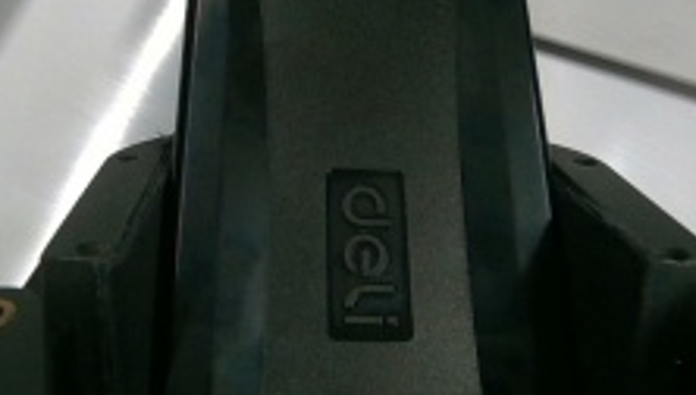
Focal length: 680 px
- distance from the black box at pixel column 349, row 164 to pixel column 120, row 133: 2.3 inches.
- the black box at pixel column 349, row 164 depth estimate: 3.2 inches.
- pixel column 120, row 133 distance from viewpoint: 4.7 inches.
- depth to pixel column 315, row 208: 3.1 inches.
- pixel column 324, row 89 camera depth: 3.3 inches.
